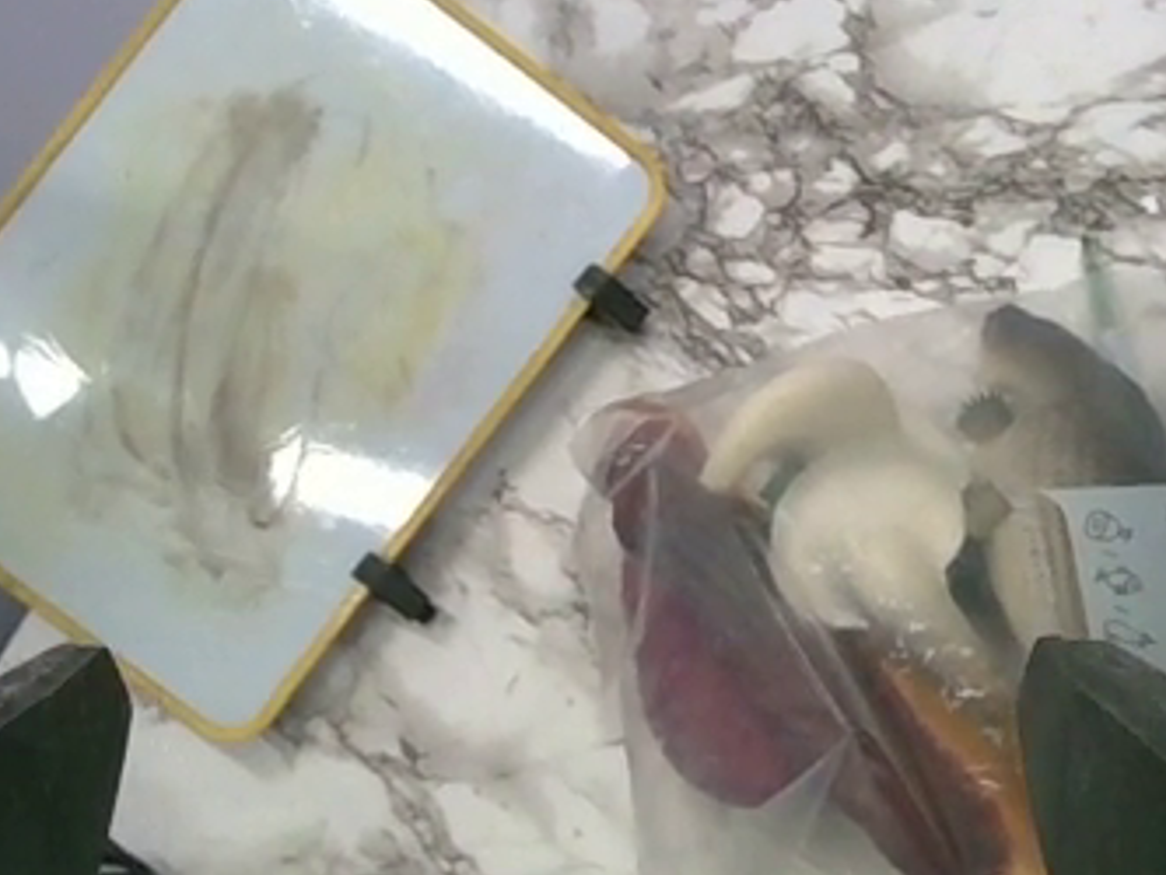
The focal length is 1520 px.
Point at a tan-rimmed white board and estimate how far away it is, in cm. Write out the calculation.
Pixel: (253, 302)
Edge pixels: (39, 620), (498, 32)
Size in pixels = √((498 - 39)² + (620 - 32)²) = 746 px
True size ≈ 30.1 cm
Distance = focal length × true size / size in pixels = 1520 × 30.1 / 746 = 61.3 cm
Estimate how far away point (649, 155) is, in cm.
62.2
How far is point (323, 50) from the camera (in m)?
0.610
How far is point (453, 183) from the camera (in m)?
0.615
